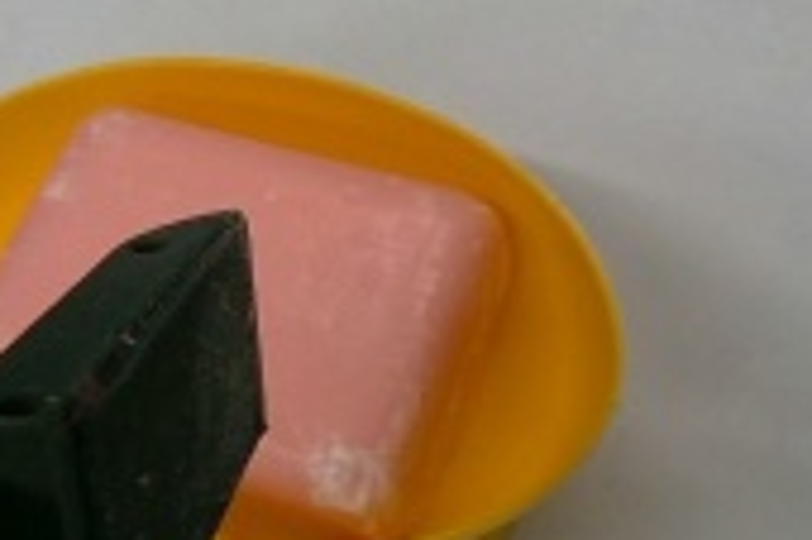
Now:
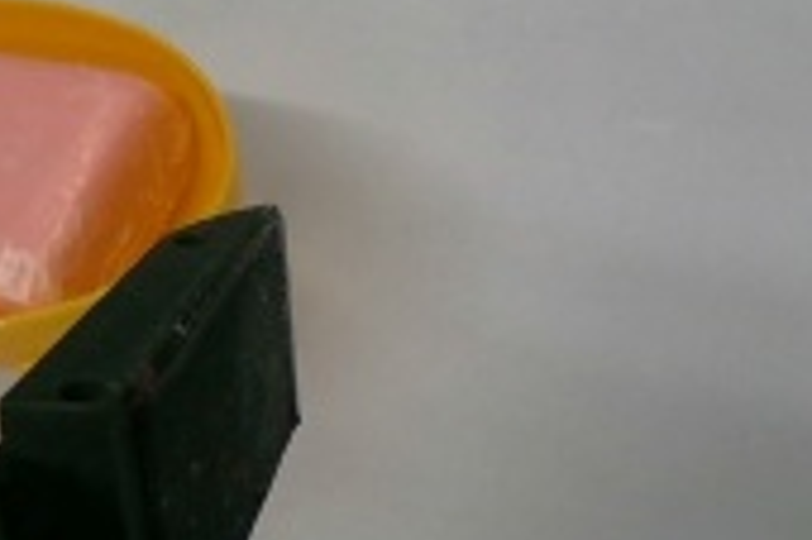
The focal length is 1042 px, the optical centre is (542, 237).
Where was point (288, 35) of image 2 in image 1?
[549, 75]
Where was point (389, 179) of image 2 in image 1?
[697, 278]
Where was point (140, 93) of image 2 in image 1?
[473, 219]
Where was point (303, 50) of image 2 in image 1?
[570, 96]
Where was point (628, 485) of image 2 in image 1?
out of view
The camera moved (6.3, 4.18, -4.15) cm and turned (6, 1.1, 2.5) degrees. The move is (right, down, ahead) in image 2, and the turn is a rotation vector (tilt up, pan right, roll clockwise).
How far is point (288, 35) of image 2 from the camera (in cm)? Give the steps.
Same point in image 1: (549, 75)
Lens distortion: small
Without the rotation = (549, 75) rotated by (-6, -1.1, -2.5) degrees = (524, 186)
Disparity in x = 524 − 288 = 236 px
Pixels from centre = 524 − 542 = -18 px
Depth = (focal length × move right − pixels from centre × move ahead) / disparity = (1042 × 6.3 − (-18) × (-4.15)) / 236 = (6564.6 − 74.7) / 236 = 6489.9 / 236 = 27.5 cm
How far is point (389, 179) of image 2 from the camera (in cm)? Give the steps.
Same point in image 1: (697, 278)
Lens distortion: small
Without the rotation = (697, 278) rotated by (-6, -1.1, -2.5) degrees = (682, 381)
Disparity in x = 682 − 389 = 293 px
Pixels from centre = 682 − 542 = 140 px
Depth = (focal length × move right − pixels from centre × move ahead) / disparity = (1042 × 6.3 − 140 × (-4.15)) / 293 = (6564.6 − (-581)) / 293 = 7145.6 / 293 = 24.4 cm
